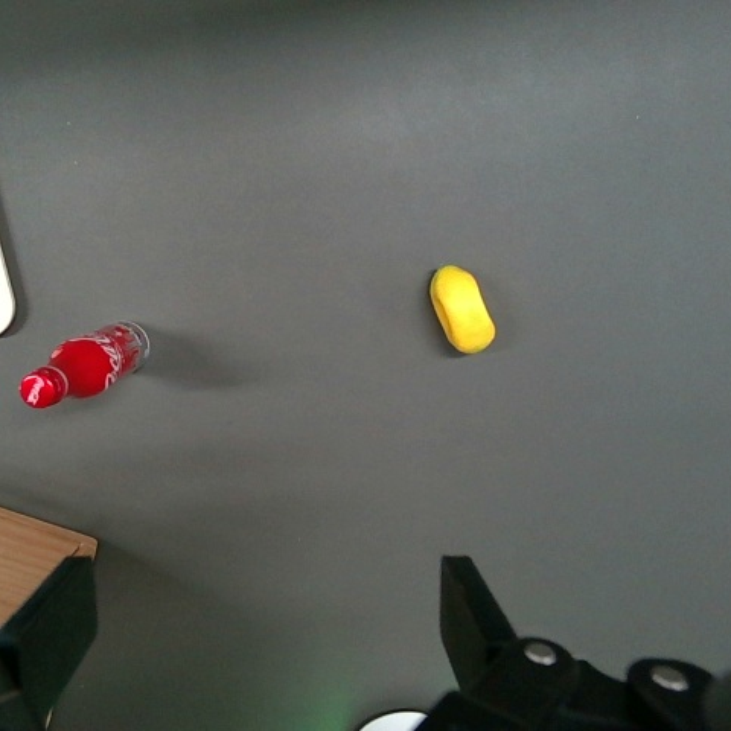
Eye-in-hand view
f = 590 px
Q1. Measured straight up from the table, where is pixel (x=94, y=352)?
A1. 11.6cm.

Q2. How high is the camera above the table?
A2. 58.7cm.

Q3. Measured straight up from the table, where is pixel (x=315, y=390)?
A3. 0.0cm.

